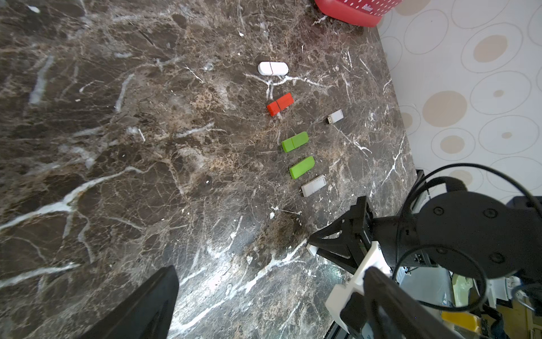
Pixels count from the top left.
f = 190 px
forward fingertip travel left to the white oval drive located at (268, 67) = 0.27 m
